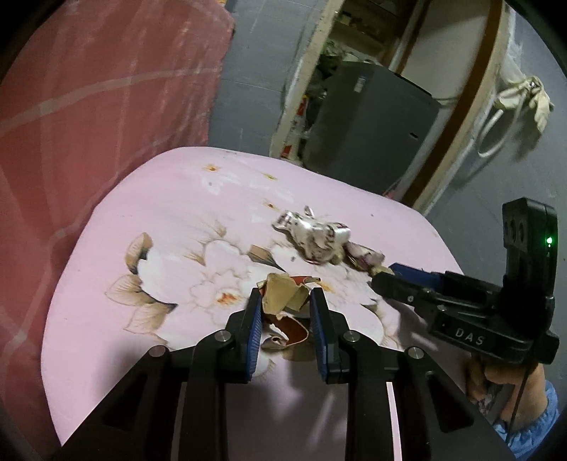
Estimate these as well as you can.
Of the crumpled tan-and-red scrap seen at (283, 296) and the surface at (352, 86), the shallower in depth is the crumpled tan-and-red scrap seen at (283, 296).
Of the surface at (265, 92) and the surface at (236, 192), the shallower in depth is the surface at (236, 192).
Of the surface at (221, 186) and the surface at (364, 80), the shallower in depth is the surface at (221, 186).
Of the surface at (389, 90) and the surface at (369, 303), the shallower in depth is the surface at (369, 303).
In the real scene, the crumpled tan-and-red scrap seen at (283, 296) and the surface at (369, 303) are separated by 81 mm, point to point.
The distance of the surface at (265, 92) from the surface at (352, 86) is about 692 mm.
